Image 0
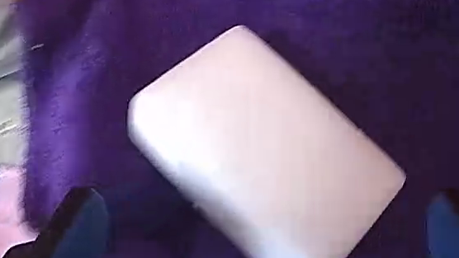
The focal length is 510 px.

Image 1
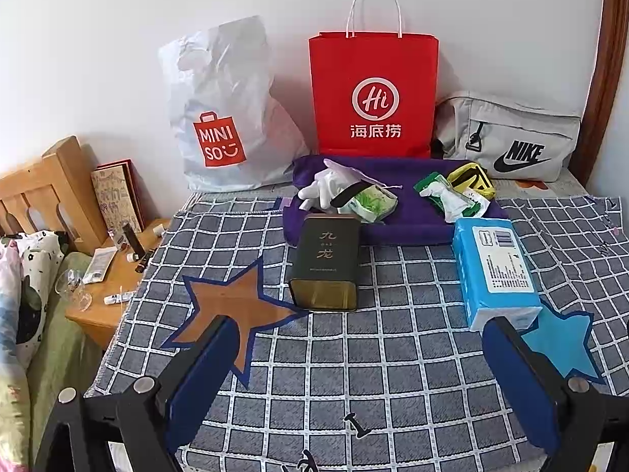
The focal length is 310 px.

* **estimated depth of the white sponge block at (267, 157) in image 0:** 15.3 cm
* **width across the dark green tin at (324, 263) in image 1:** 8.0 cm
